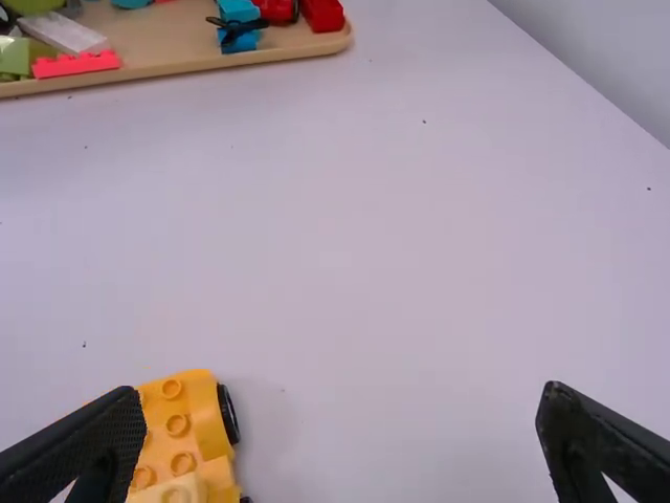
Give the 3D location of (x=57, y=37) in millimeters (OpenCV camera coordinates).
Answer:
(-253, -198, 368)

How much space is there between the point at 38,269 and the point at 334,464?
0.674ft

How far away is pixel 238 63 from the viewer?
0.375 metres

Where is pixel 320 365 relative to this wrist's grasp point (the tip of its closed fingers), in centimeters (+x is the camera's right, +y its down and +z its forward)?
(-0.9, 2.2, 11.8)

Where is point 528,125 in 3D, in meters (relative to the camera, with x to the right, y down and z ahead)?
(0.161, -0.110, 0.343)

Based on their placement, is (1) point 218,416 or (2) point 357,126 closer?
(1) point 218,416

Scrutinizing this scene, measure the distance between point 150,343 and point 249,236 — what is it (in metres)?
0.086

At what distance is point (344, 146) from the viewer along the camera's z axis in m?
0.319

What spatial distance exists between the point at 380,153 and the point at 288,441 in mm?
214

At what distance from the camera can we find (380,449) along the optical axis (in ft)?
0.621

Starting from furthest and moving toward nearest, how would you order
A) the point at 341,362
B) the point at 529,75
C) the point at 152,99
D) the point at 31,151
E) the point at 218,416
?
the point at 529,75
the point at 152,99
the point at 31,151
the point at 341,362
the point at 218,416

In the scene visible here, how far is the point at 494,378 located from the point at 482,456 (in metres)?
0.040

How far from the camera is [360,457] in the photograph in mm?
187

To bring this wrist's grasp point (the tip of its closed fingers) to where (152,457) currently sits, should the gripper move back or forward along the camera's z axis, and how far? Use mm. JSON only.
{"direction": "forward", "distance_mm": 69}

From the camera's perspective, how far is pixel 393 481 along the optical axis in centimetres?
18.2

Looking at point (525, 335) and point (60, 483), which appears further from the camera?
point (525, 335)

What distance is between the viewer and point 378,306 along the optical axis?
234mm

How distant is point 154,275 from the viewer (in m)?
0.243

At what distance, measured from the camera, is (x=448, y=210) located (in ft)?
0.924

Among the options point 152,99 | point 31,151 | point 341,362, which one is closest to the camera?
point 341,362

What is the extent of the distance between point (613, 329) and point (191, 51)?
41.2 cm

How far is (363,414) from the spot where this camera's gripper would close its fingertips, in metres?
0.113

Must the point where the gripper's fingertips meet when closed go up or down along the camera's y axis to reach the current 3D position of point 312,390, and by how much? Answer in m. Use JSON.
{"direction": "down", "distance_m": 0.032}

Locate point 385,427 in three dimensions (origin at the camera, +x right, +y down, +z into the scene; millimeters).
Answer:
(24, 81, 195)

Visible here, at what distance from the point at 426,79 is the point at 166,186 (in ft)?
0.825

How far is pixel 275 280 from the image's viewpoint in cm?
24.3

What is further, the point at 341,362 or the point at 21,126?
the point at 21,126
